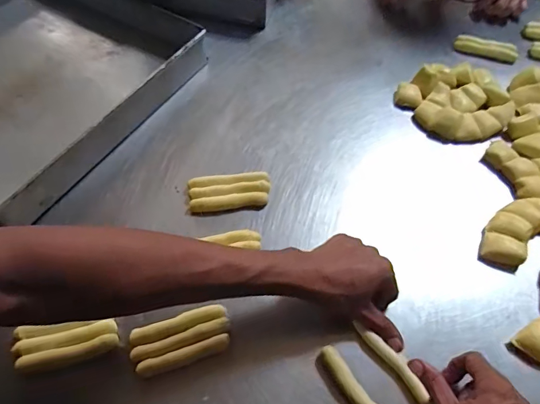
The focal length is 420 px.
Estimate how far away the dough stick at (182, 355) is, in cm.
42.7
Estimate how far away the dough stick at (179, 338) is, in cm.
43.4
